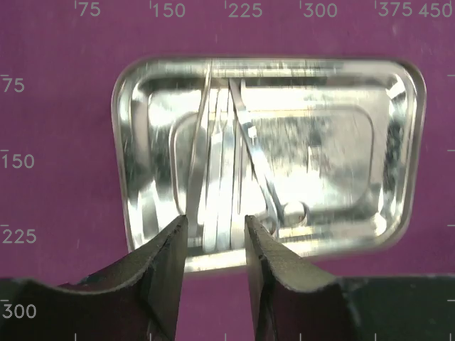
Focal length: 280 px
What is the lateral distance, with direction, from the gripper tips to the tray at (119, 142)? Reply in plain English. 2.9 inches left.
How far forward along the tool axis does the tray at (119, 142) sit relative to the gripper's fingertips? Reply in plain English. Around 2.8 inches to go.
